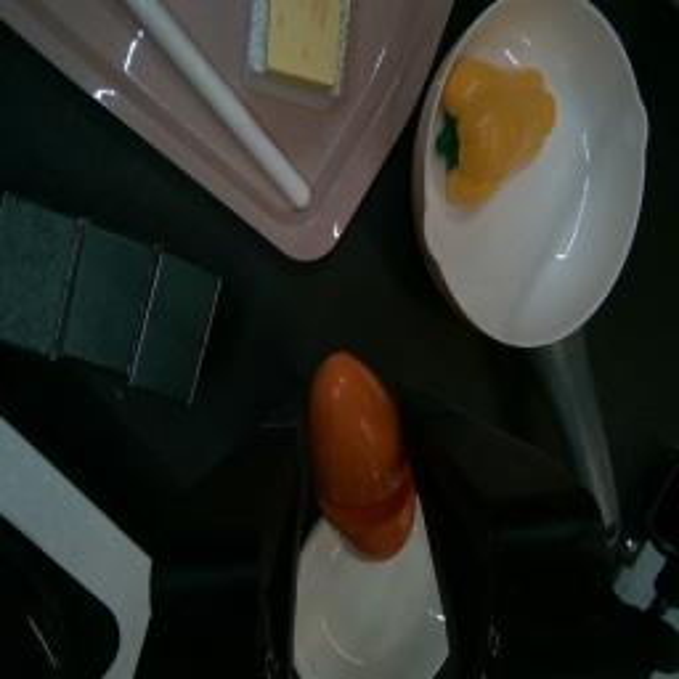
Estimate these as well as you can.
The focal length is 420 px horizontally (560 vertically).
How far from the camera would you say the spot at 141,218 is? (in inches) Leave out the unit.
5.7

